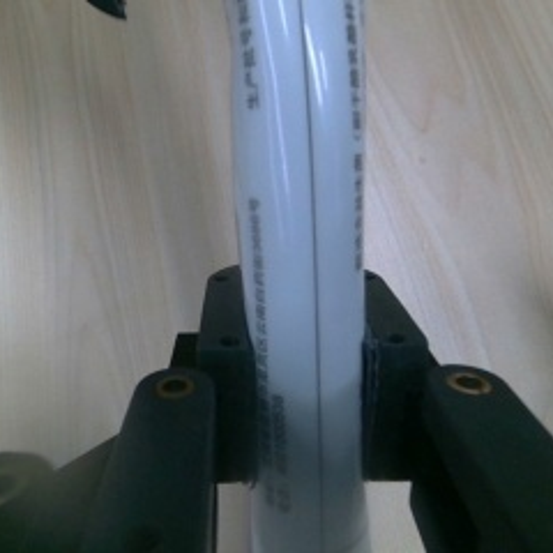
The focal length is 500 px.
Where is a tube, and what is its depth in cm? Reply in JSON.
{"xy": [298, 95], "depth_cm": 6.7}
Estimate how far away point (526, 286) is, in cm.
20.3
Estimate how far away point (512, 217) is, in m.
0.21
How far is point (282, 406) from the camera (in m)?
0.08
